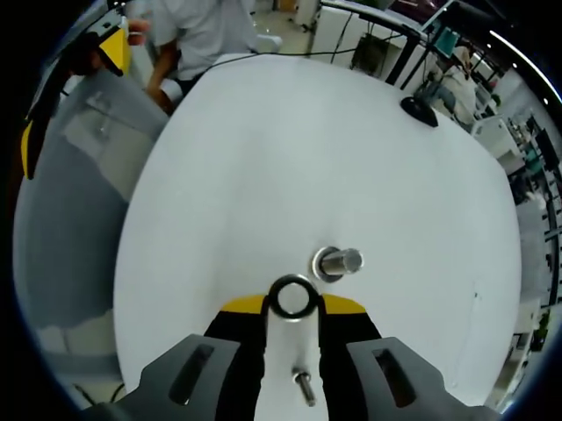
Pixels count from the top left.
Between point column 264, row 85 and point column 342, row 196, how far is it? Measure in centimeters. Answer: Approximately 23.6 cm.
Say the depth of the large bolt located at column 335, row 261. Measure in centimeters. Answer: Approximately 13.6 cm.
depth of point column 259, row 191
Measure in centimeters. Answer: Approximately 20.4 cm.
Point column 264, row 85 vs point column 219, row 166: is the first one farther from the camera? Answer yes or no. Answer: Yes.
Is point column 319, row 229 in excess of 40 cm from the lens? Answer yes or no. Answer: No.
